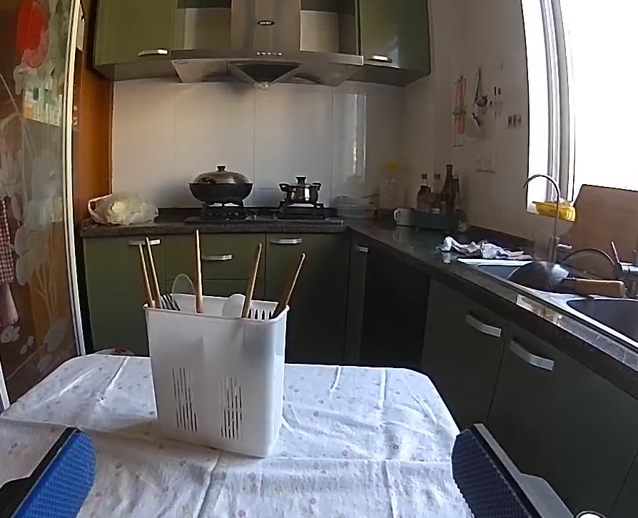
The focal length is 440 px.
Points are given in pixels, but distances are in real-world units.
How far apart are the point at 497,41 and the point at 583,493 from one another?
5.851ft

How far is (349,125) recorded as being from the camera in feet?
8.395

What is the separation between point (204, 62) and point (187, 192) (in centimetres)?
78.2

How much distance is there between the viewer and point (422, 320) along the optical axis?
126.0cm

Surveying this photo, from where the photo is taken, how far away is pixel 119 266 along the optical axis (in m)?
1.901

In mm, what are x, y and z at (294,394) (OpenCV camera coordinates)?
(-32, 184, 581)

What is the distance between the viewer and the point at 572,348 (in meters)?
0.622

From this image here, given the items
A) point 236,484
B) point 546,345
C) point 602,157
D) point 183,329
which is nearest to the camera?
point 236,484

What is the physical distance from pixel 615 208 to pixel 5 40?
1971 mm

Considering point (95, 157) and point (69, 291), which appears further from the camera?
point (95, 157)

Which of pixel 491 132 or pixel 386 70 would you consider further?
pixel 386 70

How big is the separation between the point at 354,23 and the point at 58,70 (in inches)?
58.38

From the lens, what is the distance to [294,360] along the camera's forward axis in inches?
85.25

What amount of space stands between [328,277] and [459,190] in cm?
78.6

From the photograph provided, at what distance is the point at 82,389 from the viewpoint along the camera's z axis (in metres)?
0.542

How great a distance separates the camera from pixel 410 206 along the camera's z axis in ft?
8.014

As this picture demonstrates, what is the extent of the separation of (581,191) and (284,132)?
5.523 ft

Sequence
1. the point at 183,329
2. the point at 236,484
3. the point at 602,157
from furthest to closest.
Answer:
the point at 602,157
the point at 183,329
the point at 236,484

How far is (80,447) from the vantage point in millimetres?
87

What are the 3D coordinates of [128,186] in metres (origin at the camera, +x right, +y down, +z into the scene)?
(-1.080, -0.441, 2.354)

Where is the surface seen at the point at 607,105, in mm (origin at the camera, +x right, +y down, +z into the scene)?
(1020, -566, 1236)

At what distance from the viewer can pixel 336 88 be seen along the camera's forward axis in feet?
8.218

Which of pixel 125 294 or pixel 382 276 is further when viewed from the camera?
pixel 125 294
